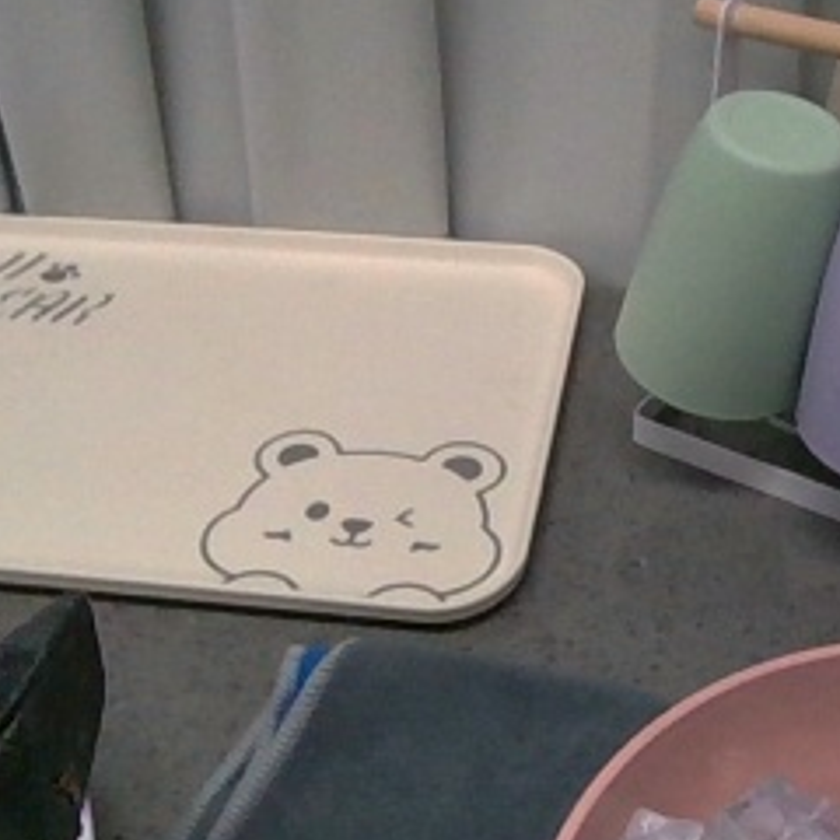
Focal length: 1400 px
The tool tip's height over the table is 28.1 centimetres.
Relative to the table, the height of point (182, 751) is 0.0 centimetres.
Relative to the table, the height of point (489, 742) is 1.7 centimetres.
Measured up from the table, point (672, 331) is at 8.4 centimetres.
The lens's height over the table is 35.2 centimetres.
